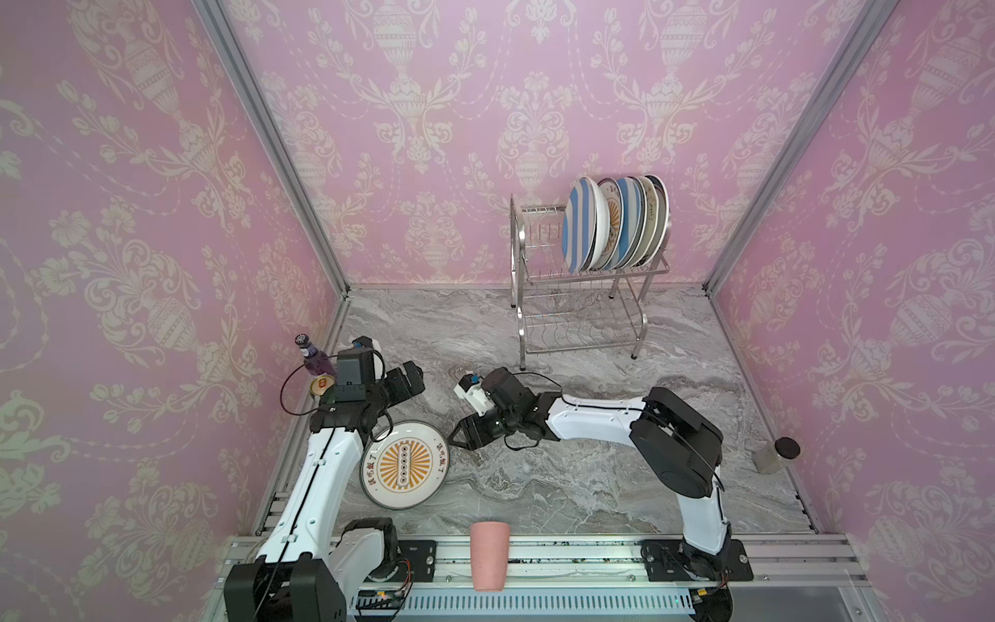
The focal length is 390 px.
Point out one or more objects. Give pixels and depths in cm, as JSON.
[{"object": "purple drink bottle", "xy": [316, 362], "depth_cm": 89.5}, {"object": "pink cup", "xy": [489, 539], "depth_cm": 72.7}]
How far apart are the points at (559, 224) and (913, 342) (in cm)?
68.7
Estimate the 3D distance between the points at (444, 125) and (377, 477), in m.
0.811
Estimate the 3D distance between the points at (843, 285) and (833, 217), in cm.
14.9
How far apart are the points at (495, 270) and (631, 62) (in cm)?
64.1
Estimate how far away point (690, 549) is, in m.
0.663
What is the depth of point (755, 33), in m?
0.745
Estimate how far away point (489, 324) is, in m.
1.146
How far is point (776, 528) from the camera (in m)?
0.791
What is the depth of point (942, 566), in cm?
61.3
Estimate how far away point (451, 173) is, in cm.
97.8
